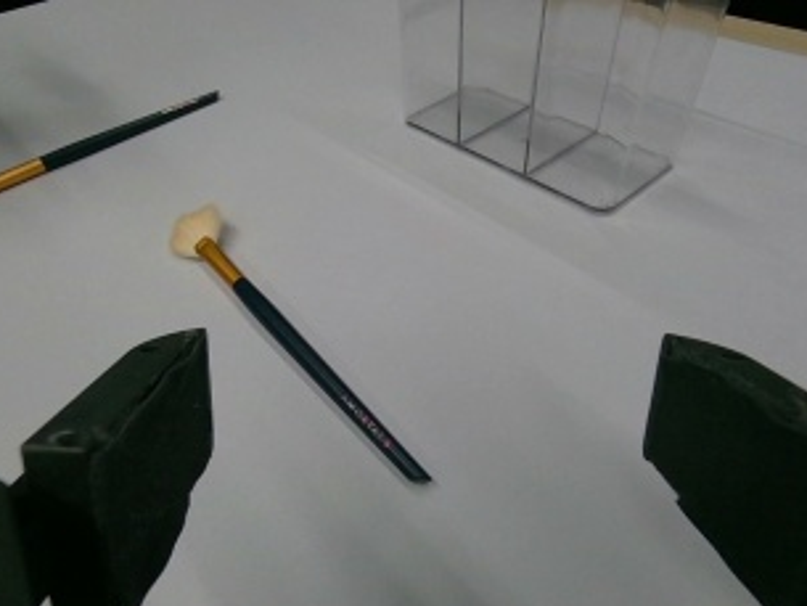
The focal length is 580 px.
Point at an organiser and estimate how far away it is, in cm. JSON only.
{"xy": [554, 83], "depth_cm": 22.6}
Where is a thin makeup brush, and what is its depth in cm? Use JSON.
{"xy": [197, 236], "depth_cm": 24.5}
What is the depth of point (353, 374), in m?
0.195
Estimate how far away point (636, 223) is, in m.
0.236
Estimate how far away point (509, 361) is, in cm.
19.2
